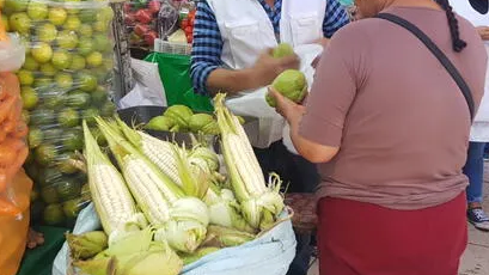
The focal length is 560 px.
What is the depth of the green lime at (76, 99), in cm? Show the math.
Edges: (66, 99), (90, 99)
Physical span ≈ 8.2 cm
Span in pixels = 90 - 66 = 24 px
Distance from the camera = focal length × physical span / span in pixels = 560 × 8.2 / 24 = 191.3 cm
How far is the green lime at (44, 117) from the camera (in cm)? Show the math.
Edges: (29, 118), (56, 117)
Physical span ≈ 8.9 cm
Span in pixels = √((56 - 29)² + (118 - 117)²) = 27 px
Distance from the camera = focal length × physical span / span in pixels = 560 × 8.9 / 27 = 184.6 cm
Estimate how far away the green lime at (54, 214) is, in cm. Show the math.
Edges: (41, 215), (64, 215)
Physical span ≈ 7.7 cm
Span in pixels = 64 - 41 = 23 px
Distance from the camera = focal length × physical span / span in pixels = 560 × 7.7 / 23 = 187.5 cm
